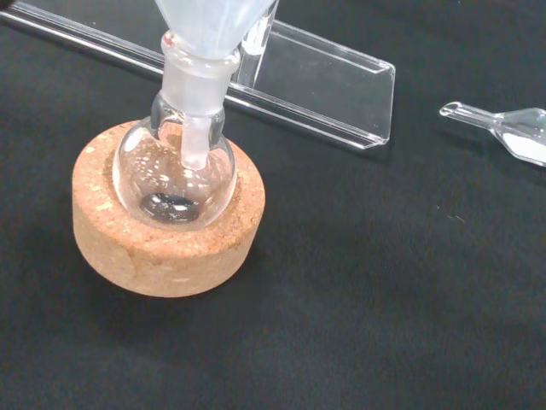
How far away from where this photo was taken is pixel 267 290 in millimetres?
229

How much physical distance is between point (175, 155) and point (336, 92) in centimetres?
17.4

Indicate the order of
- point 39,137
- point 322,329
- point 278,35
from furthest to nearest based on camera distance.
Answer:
point 278,35 > point 39,137 > point 322,329

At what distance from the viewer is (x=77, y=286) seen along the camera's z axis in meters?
0.20

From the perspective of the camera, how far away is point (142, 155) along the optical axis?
0.651ft

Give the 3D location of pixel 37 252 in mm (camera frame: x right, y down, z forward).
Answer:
(-95, 19, 210)

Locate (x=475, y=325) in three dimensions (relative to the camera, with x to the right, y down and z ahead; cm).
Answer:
(9.5, 5.7, 25.1)

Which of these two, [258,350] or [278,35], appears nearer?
[258,350]

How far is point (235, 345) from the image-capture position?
0.21 meters

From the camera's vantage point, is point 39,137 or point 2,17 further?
point 2,17

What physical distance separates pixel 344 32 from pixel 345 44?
0.060 feet

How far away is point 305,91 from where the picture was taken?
13.05 inches

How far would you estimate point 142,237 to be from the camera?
19.2cm

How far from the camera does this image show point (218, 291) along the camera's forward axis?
8.74 inches

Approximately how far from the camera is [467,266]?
27.6cm

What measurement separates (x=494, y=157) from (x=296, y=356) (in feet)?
0.72

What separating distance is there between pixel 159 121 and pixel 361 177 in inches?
5.68

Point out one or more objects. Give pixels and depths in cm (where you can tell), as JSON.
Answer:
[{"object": "flask", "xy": [175, 175], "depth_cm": 19.7}, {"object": "funnel", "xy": [214, 20], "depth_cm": 15.5}, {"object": "cork ring", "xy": [163, 251]}]
